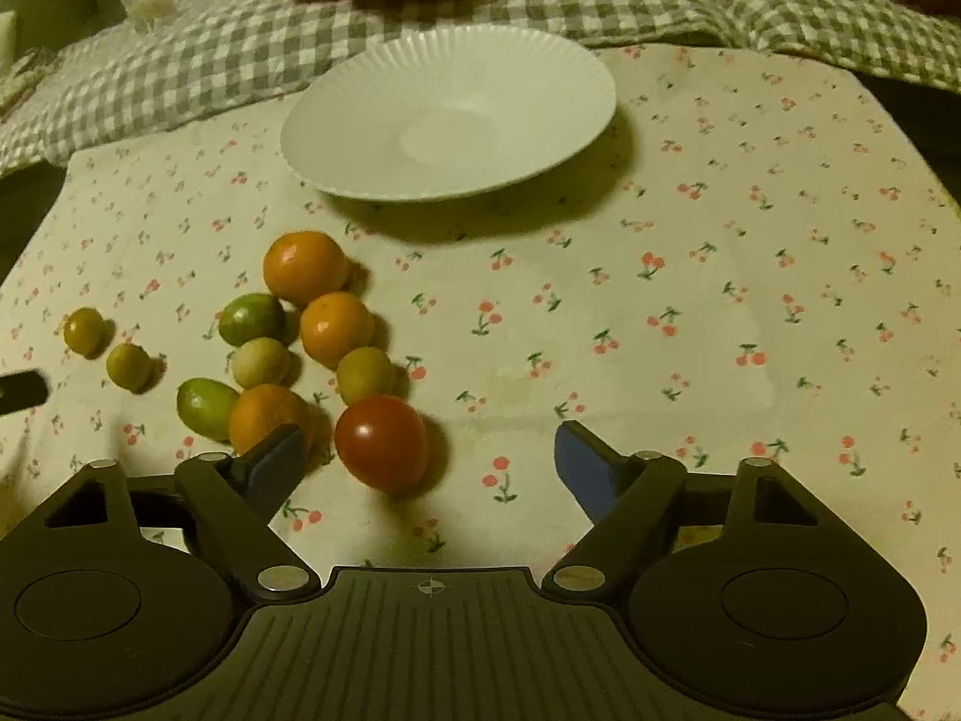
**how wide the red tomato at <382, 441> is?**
38 mm

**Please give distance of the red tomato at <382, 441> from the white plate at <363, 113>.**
245 mm

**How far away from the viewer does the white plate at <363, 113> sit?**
333 mm

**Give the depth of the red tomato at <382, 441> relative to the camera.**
174 mm

